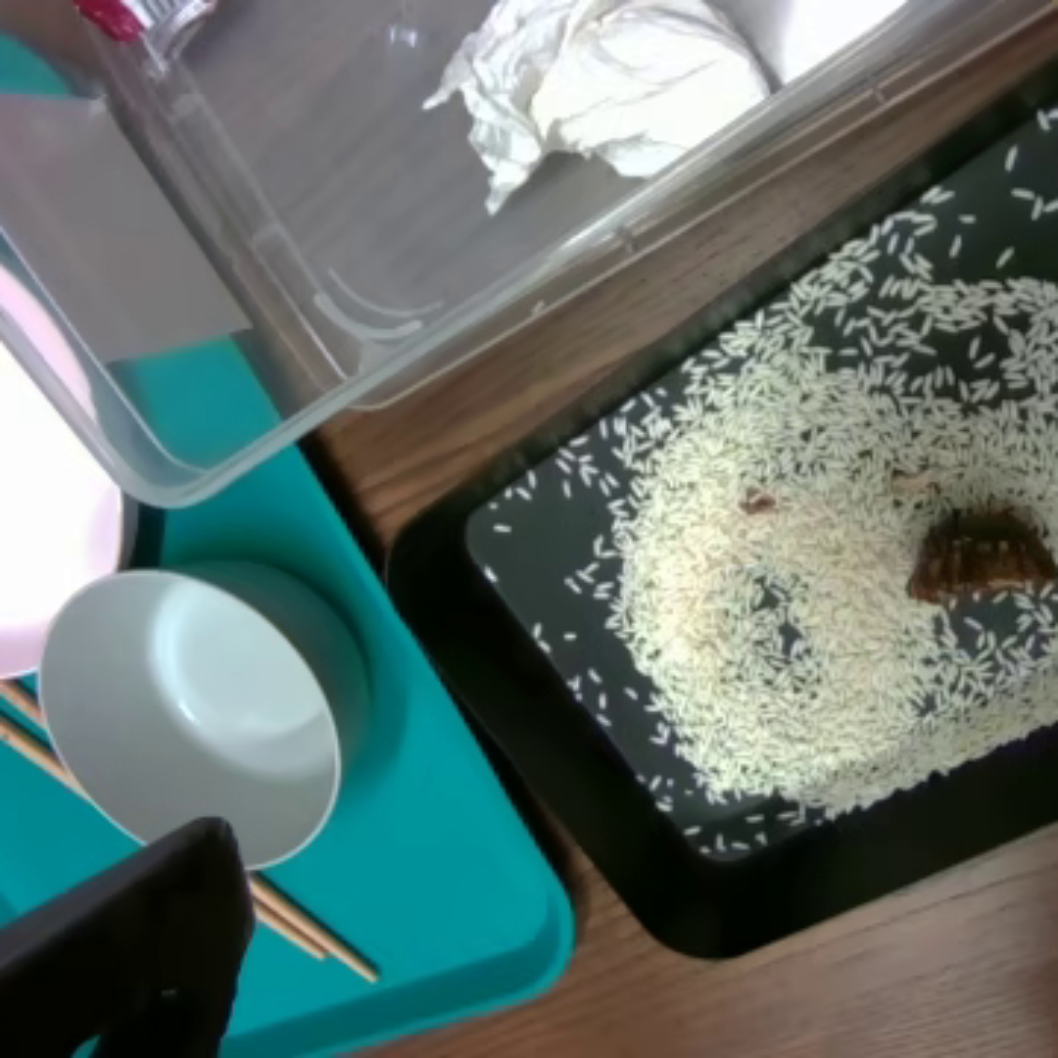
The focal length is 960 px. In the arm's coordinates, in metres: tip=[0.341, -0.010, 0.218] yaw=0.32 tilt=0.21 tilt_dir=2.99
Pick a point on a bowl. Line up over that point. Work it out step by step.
Bowl: pixel (201, 659)
Going straight down, the gripper lands at: (805, 411)
Offset right in the picture ≈ -0.234 m
Offset up in the picture ≈ -0.111 m
Picture right, in the arm's axes = (cos(yaw), sin(yaw)) = (cos(0.32), sin(0.32)) = (0.949, 0.315)
Picture up, in the arm's axes = (-sin(yaw), cos(yaw)) = (-0.315, 0.949)
Move = offset right · picture right + offset up · picture up = -0.234 · (0.949, 0.315) + (-0.111) · (-0.315, 0.949) = (-0.187, -0.179) m
Target = tip + move = (0.341, -0.010) + (-0.187, -0.179) = (0.154, -0.189) m
Length of the move = √((-0.187)² + (-0.179)²) = 0.259 m
Lined up before the move (within 0.02 m)? 0.259 ≥ 0.02, so no
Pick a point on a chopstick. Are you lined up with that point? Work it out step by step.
Chopstick: pixel (280, 915)
Going straight down, the gripper lands at: (805, 411)
Offset right in the picture ≈ -0.216 m
Offset up in the picture ≈ -0.234 m
Picture right, in the arm's axes = (cos(yaw), sin(yaw)) = (cos(0.32), sin(0.32)) = (0.949, 0.315)
Picture up, in the arm's axes = (-sin(yaw), cos(yaw)) = (-0.315, 0.949)
Move = offset right · picture right + offset up · picture up = -0.216 · (0.949, 0.315) + (-0.234) · (-0.315, 0.949) = (-0.131, -0.290) m
Target = tip + move = (0.341, -0.010) + (-0.131, -0.290) = (0.210, -0.300) m
Length of the move = √((-0.131)² + (-0.290)²) = 0.318 m
Lined up (within 0.02 m)? 0.318 ≥ 0.02, so no
